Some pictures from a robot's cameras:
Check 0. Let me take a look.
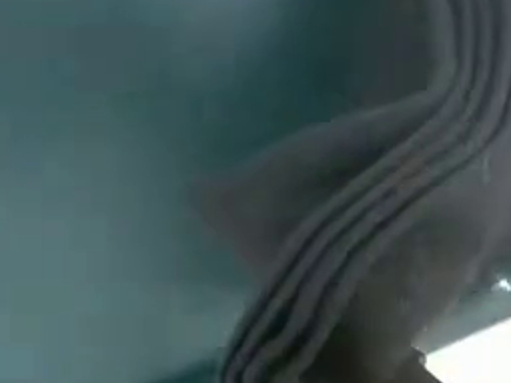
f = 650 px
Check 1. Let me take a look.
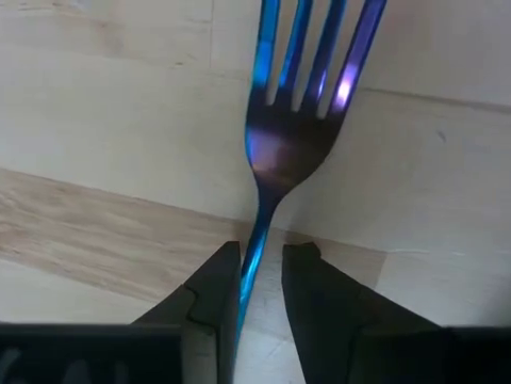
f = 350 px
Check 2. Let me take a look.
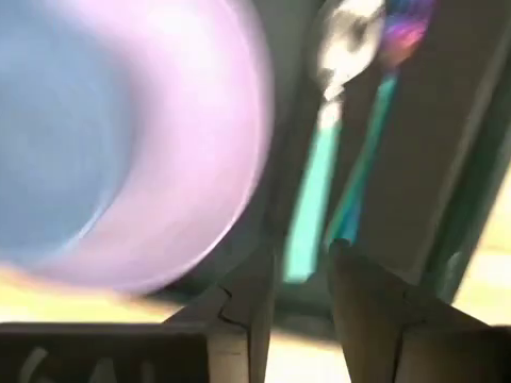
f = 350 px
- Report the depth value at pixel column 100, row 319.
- 11.3 in.
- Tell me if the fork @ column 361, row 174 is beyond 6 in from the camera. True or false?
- True.
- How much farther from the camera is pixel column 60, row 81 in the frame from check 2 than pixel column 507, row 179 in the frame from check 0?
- 1.4 in.
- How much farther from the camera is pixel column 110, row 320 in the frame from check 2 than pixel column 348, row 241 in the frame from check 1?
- 7.1 in.
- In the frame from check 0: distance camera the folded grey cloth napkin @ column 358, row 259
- 4.2 in.
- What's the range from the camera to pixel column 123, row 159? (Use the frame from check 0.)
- 7.1 in.
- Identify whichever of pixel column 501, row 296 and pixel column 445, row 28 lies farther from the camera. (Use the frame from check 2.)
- Pixel column 501, row 296.
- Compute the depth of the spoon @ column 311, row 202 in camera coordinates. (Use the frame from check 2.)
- 9.9 in.
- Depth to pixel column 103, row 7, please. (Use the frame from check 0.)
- 6.6 in.
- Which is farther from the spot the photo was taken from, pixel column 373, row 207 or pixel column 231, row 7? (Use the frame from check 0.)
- Pixel column 231, row 7.
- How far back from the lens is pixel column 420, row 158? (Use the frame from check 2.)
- 9.5 in.
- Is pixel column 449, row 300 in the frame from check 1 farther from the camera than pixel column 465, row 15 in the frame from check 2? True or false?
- False.
